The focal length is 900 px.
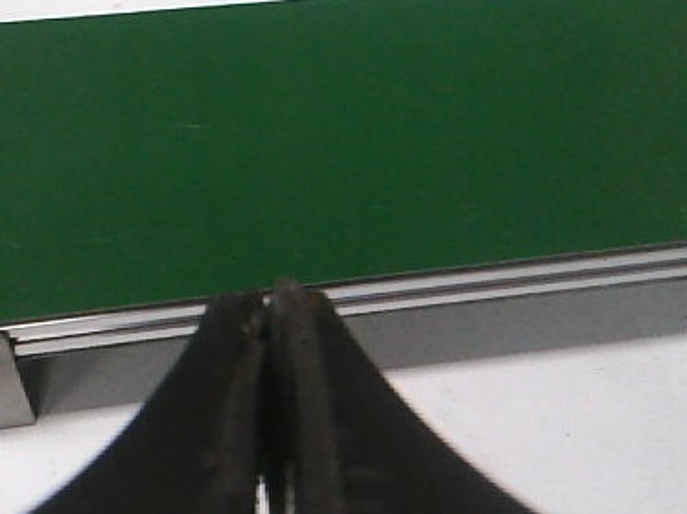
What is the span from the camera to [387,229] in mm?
334

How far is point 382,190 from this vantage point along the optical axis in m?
0.344

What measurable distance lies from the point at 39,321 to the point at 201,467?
9.48 inches

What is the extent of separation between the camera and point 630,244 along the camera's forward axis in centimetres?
34.1

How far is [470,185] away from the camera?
1.146 ft

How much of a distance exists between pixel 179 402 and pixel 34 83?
302mm

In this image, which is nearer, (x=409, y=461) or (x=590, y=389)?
(x=409, y=461)

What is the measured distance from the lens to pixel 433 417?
1.222 ft

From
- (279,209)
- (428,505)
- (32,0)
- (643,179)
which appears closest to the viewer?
(428,505)

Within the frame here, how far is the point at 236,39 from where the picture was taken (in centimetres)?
38.2

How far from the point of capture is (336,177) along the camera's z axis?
13.60 inches

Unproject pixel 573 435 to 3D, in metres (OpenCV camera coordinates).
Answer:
(0.089, 0.068, 0.374)

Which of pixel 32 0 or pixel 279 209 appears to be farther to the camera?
pixel 32 0

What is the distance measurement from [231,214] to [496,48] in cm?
14.6

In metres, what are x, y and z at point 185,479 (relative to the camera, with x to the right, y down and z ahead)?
(-0.013, 0.018, 0.075)

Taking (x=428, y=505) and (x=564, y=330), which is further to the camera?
(x=564, y=330)

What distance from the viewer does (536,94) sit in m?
0.381

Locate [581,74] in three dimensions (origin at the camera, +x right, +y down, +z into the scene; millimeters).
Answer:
(101, -78, 389)

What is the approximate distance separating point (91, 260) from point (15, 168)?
0.174 ft

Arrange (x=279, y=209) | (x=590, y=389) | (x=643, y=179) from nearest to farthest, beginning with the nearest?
(x=279, y=209) < (x=643, y=179) < (x=590, y=389)

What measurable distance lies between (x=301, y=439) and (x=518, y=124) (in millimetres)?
302

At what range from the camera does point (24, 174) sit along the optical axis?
33.2cm

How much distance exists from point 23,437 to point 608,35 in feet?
0.977
